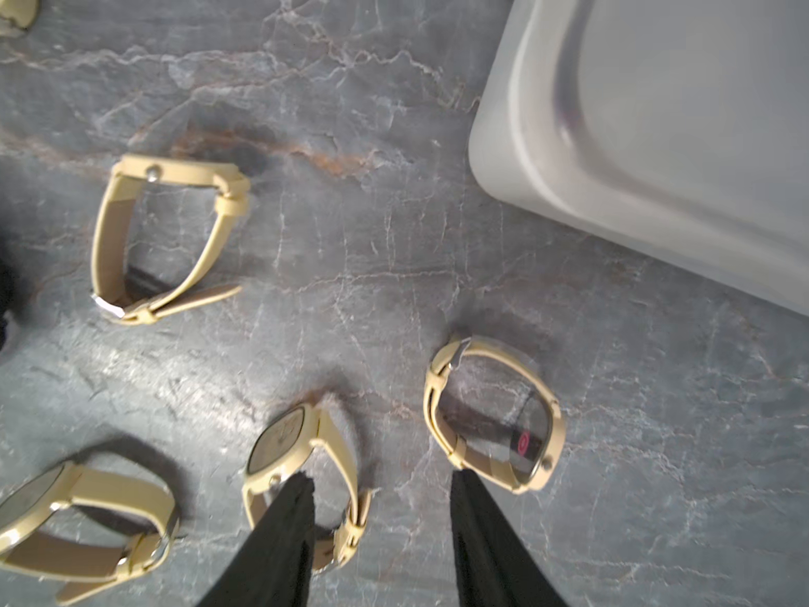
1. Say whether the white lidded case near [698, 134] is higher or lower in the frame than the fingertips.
higher
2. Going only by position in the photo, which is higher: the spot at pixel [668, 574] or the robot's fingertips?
the robot's fingertips
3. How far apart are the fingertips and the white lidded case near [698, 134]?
about 11 cm
